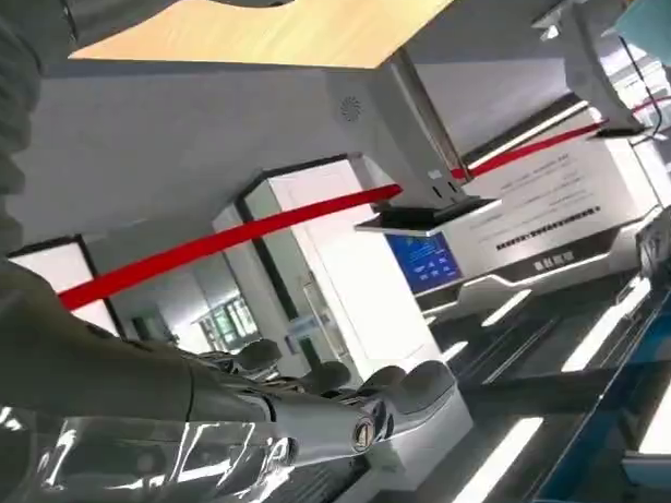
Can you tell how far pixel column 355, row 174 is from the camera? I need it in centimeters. 336.4 cm
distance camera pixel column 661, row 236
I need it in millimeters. 3154 mm
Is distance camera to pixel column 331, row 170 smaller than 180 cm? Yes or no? no
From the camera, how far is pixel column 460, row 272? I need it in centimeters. 561.1 cm
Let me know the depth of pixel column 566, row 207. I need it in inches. 188.8 in
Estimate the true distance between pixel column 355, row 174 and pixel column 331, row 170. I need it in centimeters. 18.7 cm
